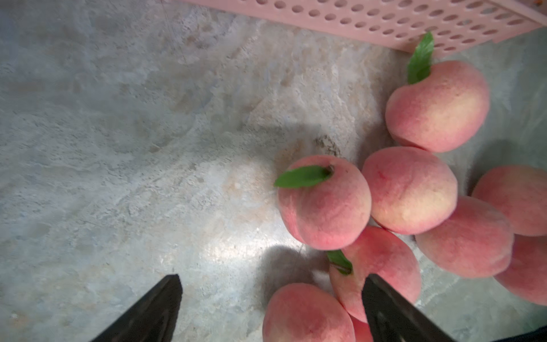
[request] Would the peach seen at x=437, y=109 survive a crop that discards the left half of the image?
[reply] yes
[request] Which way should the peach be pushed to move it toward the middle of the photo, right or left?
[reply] left
